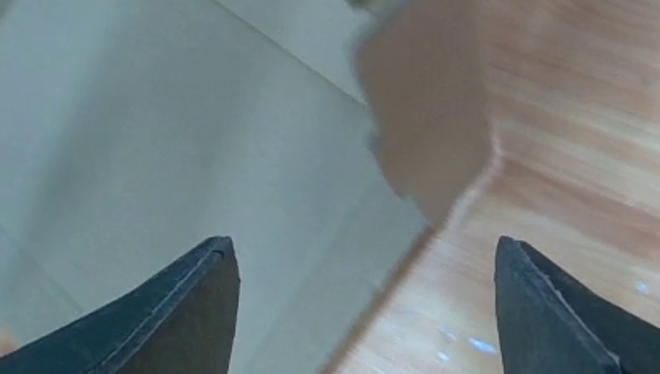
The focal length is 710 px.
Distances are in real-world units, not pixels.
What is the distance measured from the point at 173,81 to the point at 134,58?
2.3cm

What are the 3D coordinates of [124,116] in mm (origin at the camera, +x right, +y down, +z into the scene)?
(-84, -29, 292)

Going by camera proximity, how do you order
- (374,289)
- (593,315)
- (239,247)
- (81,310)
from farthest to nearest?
1. (81,310)
2. (239,247)
3. (374,289)
4. (593,315)

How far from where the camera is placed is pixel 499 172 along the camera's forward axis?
0.767 ft

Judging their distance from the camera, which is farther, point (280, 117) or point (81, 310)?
point (81, 310)

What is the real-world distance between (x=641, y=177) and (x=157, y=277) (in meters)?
0.160

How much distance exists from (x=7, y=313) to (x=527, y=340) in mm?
255

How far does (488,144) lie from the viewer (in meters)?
0.224

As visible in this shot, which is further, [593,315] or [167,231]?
[167,231]

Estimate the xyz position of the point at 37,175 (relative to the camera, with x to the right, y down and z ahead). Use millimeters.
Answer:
(-124, -5, 305)

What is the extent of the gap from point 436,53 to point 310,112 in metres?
0.105

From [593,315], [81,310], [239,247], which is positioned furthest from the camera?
[81,310]

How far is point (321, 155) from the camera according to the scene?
0.846 ft

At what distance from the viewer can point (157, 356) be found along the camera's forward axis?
97mm

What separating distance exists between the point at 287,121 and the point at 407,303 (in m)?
0.081

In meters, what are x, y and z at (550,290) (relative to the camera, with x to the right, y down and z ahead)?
(0.034, 0.016, 0.108)

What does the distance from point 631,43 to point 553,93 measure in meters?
0.029

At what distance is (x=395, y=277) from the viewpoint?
24.3 centimetres

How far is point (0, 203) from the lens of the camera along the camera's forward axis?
31.1 centimetres

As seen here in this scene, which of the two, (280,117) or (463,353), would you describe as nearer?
(463,353)

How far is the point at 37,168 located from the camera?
1.003 feet

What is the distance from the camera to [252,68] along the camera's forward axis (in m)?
0.272

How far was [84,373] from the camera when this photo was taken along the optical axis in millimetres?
81
